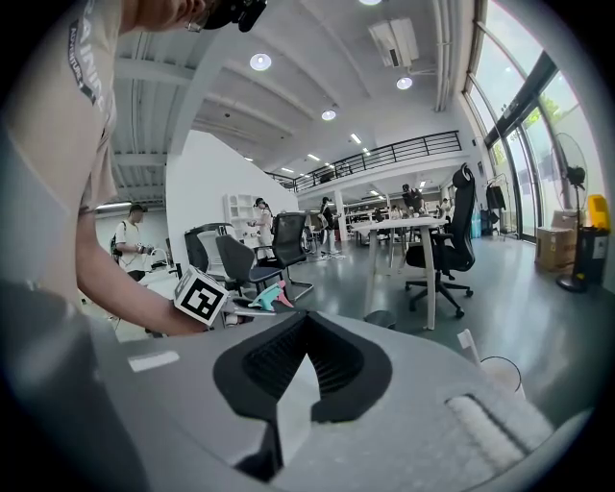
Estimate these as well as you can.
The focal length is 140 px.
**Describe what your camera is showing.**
A fisheye view over dark gripper jaws shows a person's arm beside a cube with a black-and-white marker, in a bright, open office with chairs, tables, a railed upper level and tall windows.

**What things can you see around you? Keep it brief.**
Office chairs, white table, people, cardboard boxes, standing fan, marker cube, gripper jaws

**How far away from the viewer does the surface at (328, 276) sit (feet)?**
7.2 ft

